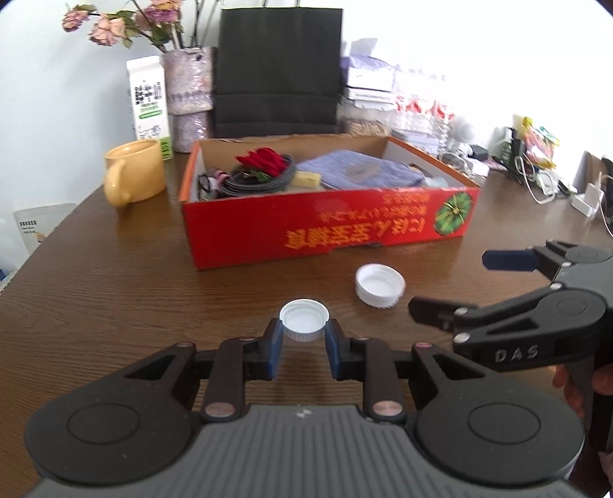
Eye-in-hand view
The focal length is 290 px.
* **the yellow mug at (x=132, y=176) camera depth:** 348 mm
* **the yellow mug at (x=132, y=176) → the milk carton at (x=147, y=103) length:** 227 mm
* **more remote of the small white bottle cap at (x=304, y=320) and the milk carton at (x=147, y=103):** the milk carton
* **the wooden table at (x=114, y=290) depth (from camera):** 226 mm
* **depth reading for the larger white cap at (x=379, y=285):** 239 mm
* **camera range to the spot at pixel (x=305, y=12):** 419 mm
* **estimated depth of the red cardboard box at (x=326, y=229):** 266 mm
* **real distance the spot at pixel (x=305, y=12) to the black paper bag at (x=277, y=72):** 152 mm
